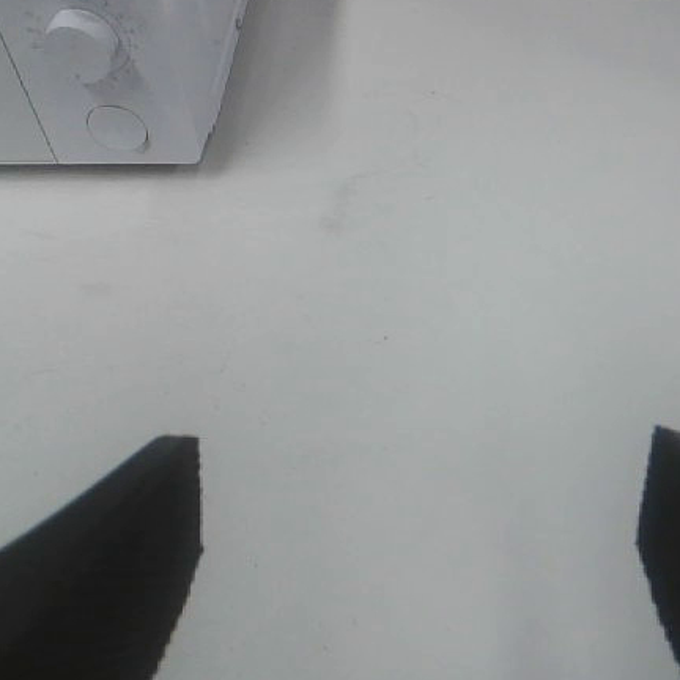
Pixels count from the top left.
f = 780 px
how far till the fingertips are even with the microwave at (93,33)
Around 35.1 centimetres.
which way to nudge the arm for the microwave at (93,33), left or right
Left.
My hand camera: how far up or down to the microwave at (93,33) from my aim?
4.7 centimetres up.
